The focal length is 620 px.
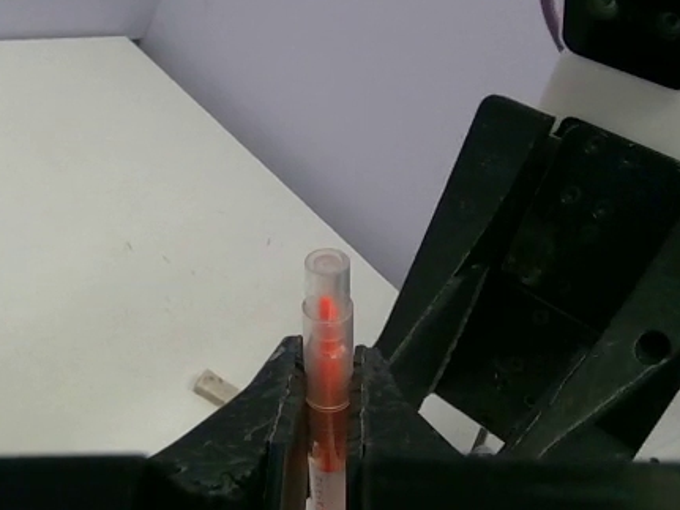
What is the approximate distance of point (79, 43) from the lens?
0.799m

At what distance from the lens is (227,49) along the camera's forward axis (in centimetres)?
86.6

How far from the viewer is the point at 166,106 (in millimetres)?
814

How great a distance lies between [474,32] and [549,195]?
0.605 metres

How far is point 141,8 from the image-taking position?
34.22 inches

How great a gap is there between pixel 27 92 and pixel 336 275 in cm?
67.2

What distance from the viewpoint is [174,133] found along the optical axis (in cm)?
78.0

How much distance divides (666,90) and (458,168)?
0.061 metres

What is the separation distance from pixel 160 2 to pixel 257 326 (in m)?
0.525

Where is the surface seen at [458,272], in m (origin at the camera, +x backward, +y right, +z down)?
(-0.170, 0.033, 0.005)

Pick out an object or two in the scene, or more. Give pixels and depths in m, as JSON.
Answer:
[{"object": "salmon pen", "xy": [325, 307], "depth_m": 0.116}]

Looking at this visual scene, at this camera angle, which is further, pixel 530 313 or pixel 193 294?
pixel 193 294

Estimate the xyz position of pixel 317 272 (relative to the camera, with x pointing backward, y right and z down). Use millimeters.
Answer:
(-116, -4, 3)

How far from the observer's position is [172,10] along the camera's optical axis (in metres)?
0.883

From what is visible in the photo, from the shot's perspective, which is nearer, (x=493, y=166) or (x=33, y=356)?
(x=493, y=166)

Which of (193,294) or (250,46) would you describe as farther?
(250,46)

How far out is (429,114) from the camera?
77.9 cm

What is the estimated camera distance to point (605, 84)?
0.595 feet
